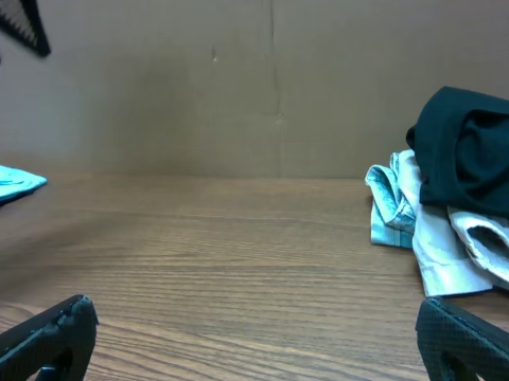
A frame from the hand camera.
**Question:** Lateral shift needed to align the end effector with the black garment at pixel (499, 151)?
**Answer:** Right: 9.3 inches

**Question:** What's the forward offset of the black garment at pixel (499, 151) from the fingertips along the tool axis?
**Answer:** 9.7 inches

